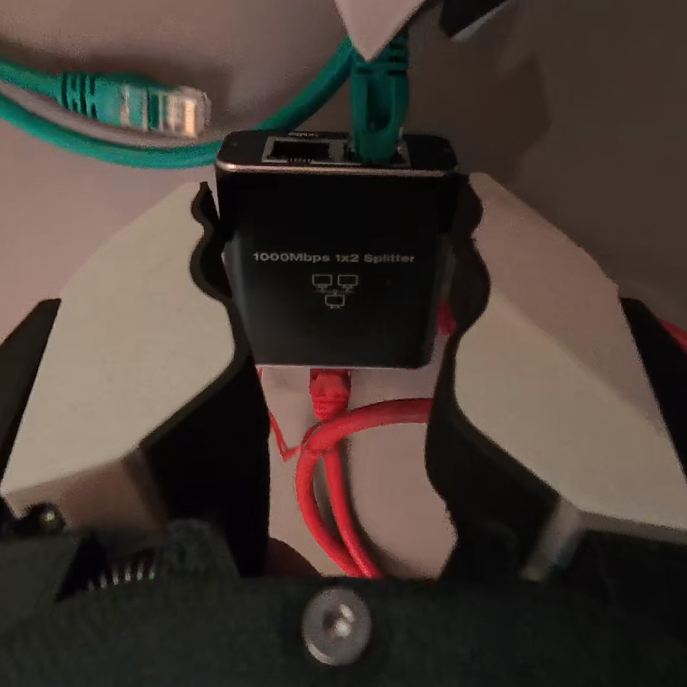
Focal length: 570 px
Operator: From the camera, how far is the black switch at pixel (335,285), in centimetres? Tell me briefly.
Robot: 13.4 cm from the camera.
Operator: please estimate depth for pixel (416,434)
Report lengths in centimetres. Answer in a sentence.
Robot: That's 21.0 cm.
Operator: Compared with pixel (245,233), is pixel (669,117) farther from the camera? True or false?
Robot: true
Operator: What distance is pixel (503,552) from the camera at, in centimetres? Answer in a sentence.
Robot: Pixel (503,552) sits about 6.2 cm away.
